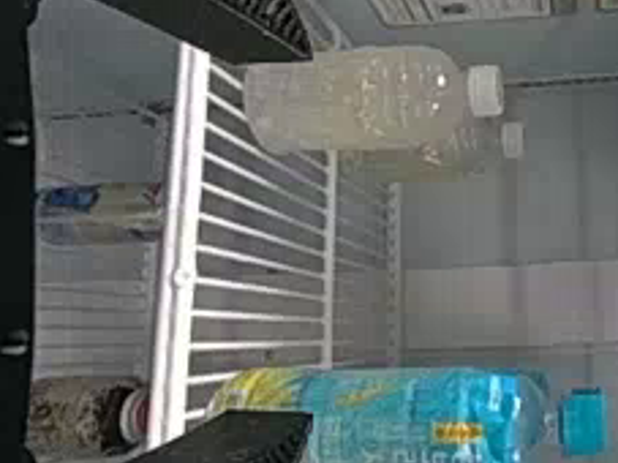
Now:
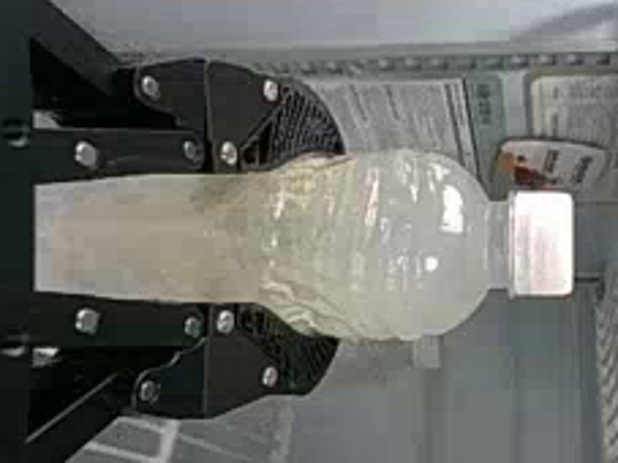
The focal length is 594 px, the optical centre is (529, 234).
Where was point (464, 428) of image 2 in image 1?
[538, 207]
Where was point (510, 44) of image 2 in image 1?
out of view
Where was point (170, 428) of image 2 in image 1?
[330, 209]
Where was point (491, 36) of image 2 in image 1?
out of view
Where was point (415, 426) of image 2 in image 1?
[498, 207]
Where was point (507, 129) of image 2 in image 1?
out of view
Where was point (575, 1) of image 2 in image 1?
out of view
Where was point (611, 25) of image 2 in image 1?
out of view
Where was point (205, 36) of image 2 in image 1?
out of view
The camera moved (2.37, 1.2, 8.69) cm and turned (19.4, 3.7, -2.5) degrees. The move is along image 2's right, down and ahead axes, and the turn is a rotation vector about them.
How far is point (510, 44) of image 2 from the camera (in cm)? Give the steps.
In image 1: out of view, so can't triangulate
Depth by eye ~ 30.0 cm
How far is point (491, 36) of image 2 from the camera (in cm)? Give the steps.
In image 1: out of view, so can't triangulate
Depth by eye ~ 29.6 cm
